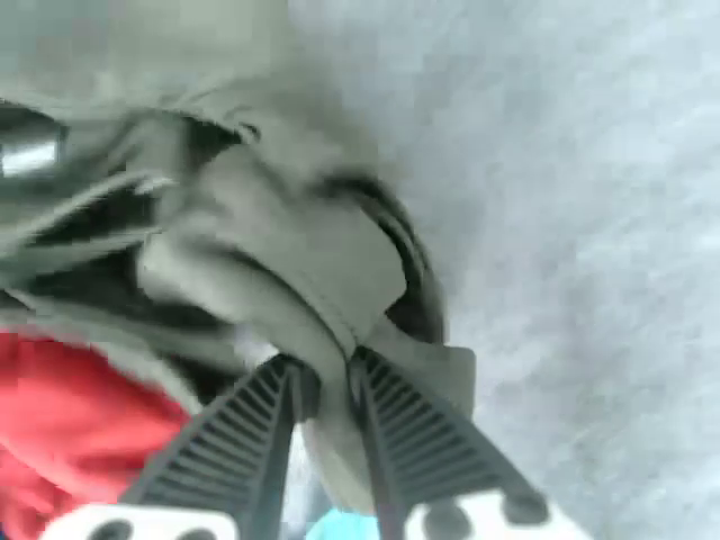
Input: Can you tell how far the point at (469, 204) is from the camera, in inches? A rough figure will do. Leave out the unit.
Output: 8
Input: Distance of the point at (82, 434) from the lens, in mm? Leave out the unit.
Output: 191
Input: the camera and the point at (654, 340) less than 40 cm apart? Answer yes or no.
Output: Yes.
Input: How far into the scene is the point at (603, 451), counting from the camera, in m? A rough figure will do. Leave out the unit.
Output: 0.23
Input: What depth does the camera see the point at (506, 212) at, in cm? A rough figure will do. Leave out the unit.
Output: 21
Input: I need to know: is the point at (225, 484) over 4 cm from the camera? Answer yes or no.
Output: Yes.
